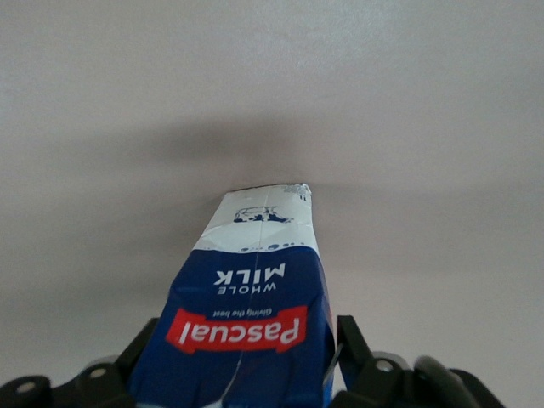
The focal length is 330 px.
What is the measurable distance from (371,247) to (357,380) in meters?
0.215

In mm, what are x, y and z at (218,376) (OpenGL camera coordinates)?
(-19, -59, -112)

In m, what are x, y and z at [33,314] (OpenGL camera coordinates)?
(-0.246, -0.111, -0.333)

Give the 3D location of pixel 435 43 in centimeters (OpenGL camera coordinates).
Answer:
(12.1, 12.1, -24.4)

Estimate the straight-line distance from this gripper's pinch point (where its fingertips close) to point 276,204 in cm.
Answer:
9.6

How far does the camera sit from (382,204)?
0.952ft

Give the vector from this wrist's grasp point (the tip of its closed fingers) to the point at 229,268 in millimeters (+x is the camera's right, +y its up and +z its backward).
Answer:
(-12, 27, -5)

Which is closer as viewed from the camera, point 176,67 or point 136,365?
point 136,365

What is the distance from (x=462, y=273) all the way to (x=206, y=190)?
0.839 ft

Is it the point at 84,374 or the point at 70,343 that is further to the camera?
the point at 70,343

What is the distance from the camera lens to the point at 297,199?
249 millimetres

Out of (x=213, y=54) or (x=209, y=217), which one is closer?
(x=213, y=54)

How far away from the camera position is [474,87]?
0.255 metres

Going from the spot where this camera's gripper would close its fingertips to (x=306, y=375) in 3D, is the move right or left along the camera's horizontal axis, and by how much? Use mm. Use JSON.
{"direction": "right", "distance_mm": 22}

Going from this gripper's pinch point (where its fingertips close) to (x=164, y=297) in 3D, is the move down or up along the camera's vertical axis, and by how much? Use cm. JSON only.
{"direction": "down", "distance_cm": 3.2}

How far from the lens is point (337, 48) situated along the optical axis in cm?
24.5

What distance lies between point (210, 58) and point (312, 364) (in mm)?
223

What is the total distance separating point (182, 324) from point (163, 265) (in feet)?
0.625

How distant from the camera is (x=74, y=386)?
0.351 feet

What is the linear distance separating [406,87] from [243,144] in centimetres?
13.6

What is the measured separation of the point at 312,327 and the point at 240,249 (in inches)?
2.75

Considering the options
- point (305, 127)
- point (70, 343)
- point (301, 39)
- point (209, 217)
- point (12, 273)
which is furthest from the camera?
point (70, 343)

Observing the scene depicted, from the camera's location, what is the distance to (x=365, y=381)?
0.100 metres

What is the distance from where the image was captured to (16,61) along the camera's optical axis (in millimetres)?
248

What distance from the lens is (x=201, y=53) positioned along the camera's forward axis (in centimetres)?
24.6

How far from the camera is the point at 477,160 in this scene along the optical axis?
276mm

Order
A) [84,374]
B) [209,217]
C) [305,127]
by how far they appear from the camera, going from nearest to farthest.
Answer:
[84,374], [305,127], [209,217]
